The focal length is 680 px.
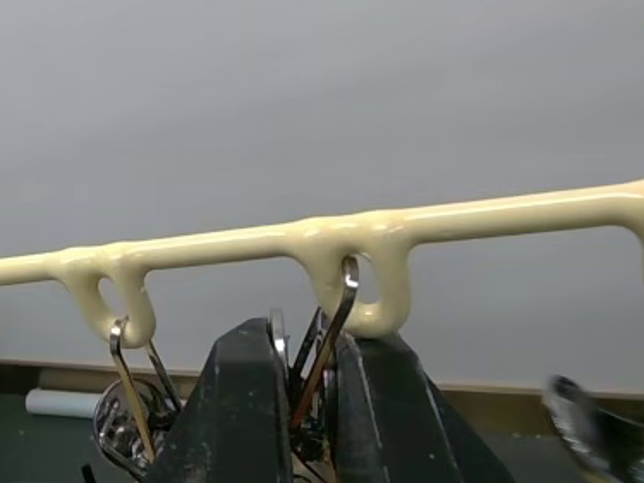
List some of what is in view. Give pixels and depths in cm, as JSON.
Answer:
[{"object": "metal clip", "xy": [323, 353], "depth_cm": 9.7}]

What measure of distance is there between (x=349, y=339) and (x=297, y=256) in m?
0.015

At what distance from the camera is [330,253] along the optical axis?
98mm

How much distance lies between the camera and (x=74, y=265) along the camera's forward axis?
110 mm

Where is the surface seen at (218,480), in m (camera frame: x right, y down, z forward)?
(-0.010, 0.023, 0.064)

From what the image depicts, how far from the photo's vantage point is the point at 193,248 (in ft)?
0.343

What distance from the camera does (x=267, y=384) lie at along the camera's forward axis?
3.13 inches

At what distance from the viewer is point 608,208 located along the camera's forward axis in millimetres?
93

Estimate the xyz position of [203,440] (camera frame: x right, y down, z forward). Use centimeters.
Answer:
(-1.3, 2.1, 6.9)

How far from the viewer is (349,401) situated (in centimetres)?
8.5

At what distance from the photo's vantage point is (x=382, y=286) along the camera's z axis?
9.9 centimetres

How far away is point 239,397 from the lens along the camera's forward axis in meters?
0.076
